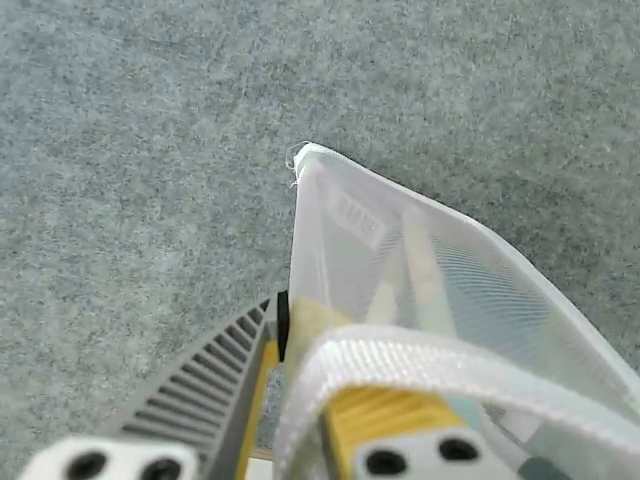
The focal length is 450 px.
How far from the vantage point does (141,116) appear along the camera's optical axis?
263 mm

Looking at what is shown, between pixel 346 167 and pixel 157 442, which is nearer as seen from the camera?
pixel 157 442

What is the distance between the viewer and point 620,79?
0.959ft

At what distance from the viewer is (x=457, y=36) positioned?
28.1 cm

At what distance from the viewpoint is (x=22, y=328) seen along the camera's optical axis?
0.260m

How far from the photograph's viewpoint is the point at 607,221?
0.294m

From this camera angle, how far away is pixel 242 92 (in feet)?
0.879

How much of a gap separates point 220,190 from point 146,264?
61 millimetres

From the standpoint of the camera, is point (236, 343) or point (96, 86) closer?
point (236, 343)

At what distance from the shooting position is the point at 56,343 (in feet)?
0.860

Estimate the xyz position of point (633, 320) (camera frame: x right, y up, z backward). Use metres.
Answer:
(0.213, -0.056, -0.299)

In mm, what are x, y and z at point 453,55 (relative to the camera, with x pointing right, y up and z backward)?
(89, 111, -281)

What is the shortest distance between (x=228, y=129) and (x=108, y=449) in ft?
0.724

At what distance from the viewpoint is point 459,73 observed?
28.1 centimetres

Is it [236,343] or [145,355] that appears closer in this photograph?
[236,343]

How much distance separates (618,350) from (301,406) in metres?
0.291

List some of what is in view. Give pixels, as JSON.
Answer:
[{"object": "translucent white pouch", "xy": [421, 270]}]

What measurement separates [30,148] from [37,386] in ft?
0.446
